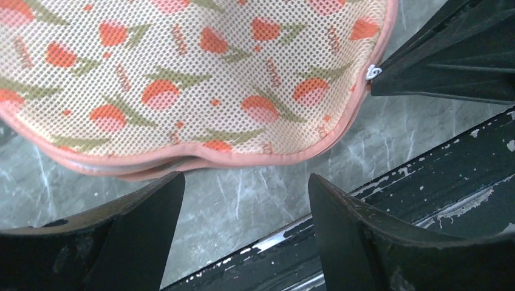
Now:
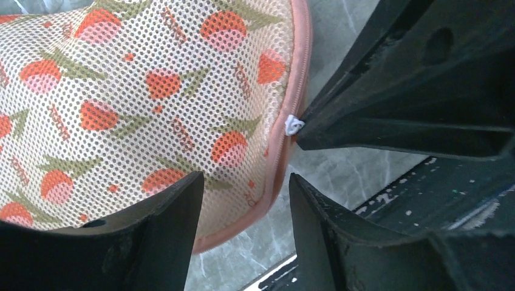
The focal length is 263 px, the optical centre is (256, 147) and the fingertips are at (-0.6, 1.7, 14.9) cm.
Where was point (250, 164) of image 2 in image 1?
[329, 102]
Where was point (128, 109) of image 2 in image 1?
[235, 42]
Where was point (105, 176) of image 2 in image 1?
[211, 91]
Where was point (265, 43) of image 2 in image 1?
[363, 11]
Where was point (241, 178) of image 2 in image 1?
[317, 114]
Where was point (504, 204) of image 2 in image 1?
[497, 191]
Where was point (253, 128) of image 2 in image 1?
[339, 73]
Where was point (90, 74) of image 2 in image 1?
[213, 6]
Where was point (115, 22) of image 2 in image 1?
out of view
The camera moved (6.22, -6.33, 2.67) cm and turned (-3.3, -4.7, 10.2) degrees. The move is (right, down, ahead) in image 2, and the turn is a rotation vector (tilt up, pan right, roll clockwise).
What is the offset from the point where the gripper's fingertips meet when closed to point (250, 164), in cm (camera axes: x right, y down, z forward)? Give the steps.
In image 1: (329, 102)
Lens distortion: small
Corrected for the turn = (329, 102) rotated by (3.3, 4.7, -10.2) degrees = (343, 70)
Parallax in y = 70 - 164 = -94 px
Pixels from centre = 70 - 147 = -77 px
Depth = (focal length · move down - pixels from centre · move ahead) / parallax = (263 · (-6.33) - (-77) · 2.67) / (-94) = (-1664.79 - (-205.59)) / (-94) = -1459.2 / (-94) = 15.5 cm
Right of the camera = (x - centre x) · depth / focal length = (250 - 256) · 15.5 / 263 = -0.4 cm
Down from the camera = (y - centre y) · depth / focal length = (164 - 147) · 15.5 / 263 = 1.0 cm
From the fingertips = (right, down, depth) - fingertips = (-0.4, 1.0, 15.5) - (-0.6, 1.7, 14.9) = (0.2, -0.7, 0.6) cm
Is that point where the fingertips would close? maybe
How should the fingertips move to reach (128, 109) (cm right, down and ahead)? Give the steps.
In image 1: (235, 42)
Lens distortion: small
Corrected for the turn = (235, 42) rotated by (3.3, 4.7, -10.2) degrees = (236, 28)
Parallax in x = 236 - 128 = 108 px
Pixels from centre = 236 - 256 = -20 px
Depth = (focal length · move right - pixels from centre · move ahead) / parallax = (263 · 6.22 - (-20) · 2.67) / 108 = (1635.86 - (-53.4)) / 108 = 1689.26 / 108 = 15.6 cm
Right of the camera = (x - centre x) · depth / focal length = (128 - 256) · 15.6 / 263 = -7.6 cm
Down from the camera = (y - centre y) · depth / focal length = (109 - 147) · 15.6 / 263 = -2.3 cm
From the fingertips = (right, down, depth) - fingertips = (-7.6, -2.3, 15.6) - (-0.6, 1.7, 14.9) = (-7.0, -4.0, 0.7) cm
Is that point where the fingertips would close? no
